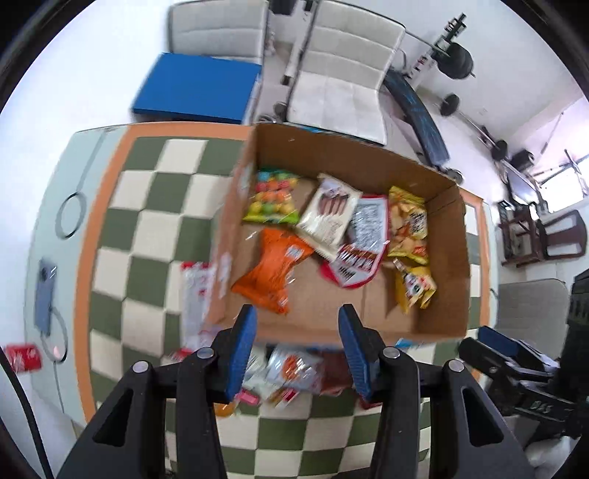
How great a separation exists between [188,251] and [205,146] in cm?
18.8

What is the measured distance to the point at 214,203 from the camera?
0.327 metres

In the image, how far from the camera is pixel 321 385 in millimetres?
293

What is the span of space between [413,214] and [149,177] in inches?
17.66

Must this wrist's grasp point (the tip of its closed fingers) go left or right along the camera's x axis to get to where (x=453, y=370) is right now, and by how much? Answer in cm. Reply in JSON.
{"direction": "right", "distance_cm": 5.8}

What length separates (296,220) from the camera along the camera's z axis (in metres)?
0.308

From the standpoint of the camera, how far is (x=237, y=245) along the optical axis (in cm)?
30.4

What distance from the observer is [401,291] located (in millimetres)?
314

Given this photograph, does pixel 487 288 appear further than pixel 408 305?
Yes

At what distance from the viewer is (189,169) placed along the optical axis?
331mm

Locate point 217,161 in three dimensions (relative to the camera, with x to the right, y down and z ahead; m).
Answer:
(-0.132, -0.150, 0.342)

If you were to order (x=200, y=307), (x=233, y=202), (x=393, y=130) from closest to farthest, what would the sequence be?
1. (x=233, y=202)
2. (x=200, y=307)
3. (x=393, y=130)

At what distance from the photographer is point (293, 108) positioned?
2.442ft

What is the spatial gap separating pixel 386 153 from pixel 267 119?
1.047 metres

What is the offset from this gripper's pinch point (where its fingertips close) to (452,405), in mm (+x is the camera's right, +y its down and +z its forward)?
(49, 14, -86)

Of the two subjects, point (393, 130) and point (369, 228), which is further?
point (393, 130)

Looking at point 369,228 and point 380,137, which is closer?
point 369,228

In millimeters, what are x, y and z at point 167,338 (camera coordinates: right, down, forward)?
(-189, 130, 274)

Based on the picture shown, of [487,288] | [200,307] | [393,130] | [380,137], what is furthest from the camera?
[393,130]

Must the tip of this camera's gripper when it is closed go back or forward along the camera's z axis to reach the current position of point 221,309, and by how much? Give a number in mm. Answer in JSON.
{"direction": "forward", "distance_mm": 121}

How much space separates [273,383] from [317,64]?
1.157m

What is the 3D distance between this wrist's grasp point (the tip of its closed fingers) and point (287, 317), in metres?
0.184

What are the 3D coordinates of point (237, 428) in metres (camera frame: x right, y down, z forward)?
(-0.091, 0.277, 0.261)

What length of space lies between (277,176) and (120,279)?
0.981 ft

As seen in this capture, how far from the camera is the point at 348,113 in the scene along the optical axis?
0.793 m

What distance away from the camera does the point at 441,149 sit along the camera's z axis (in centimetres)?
128.2

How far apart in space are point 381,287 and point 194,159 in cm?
37.6
